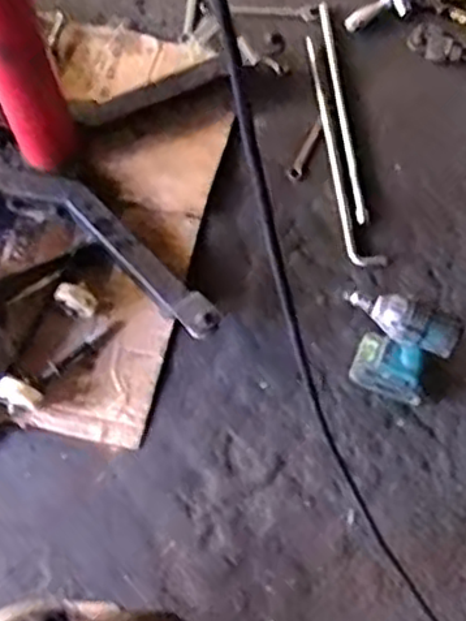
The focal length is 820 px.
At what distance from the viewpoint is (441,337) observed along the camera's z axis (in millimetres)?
1180

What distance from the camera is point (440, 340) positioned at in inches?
46.43

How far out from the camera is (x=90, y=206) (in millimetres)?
1530

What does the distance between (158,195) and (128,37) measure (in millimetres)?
408

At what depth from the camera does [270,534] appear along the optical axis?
1360mm

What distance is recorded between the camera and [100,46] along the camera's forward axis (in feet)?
5.805

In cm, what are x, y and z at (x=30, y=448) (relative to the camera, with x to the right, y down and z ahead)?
(-35.2, 24.0, 142.7)

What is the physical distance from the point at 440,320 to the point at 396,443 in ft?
1.022

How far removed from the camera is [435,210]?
1.591m

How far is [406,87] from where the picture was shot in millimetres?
1674

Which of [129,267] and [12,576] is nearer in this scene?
[12,576]

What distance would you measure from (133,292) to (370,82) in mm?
656

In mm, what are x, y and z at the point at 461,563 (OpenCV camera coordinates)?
(371, 410, 1339)

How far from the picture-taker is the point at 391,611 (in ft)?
4.333

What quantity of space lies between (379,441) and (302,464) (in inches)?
5.40

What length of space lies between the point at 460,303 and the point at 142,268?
1.920ft

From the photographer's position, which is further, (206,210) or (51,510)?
(206,210)

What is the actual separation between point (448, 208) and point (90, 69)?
0.806 m

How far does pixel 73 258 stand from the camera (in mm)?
1534

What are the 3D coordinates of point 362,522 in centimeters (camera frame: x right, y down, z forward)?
(21.5, 35.2, 136.5)

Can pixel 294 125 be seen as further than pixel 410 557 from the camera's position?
Yes
